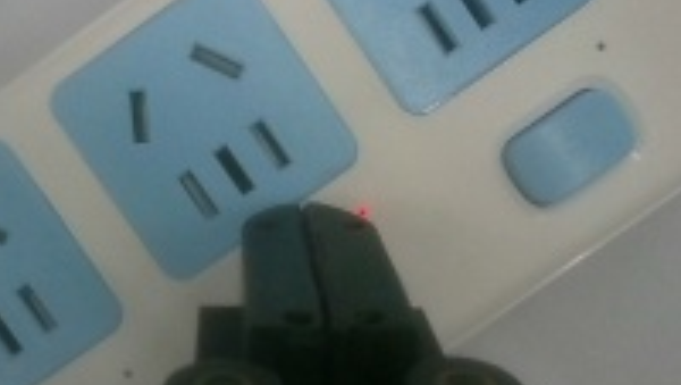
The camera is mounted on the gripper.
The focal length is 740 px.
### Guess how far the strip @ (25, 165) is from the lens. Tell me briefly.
Approximately 10.3 centimetres.

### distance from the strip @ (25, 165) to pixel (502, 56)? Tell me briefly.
Approximately 7.1 centimetres.

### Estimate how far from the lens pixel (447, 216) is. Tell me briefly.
Roughly 11.1 centimetres.

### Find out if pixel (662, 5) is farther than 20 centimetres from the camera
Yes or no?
No

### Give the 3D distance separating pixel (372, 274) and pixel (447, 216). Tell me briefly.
Best guess: 3.3 centimetres.

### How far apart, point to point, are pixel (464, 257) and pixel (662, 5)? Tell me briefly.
Somewhere around 4.6 centimetres.

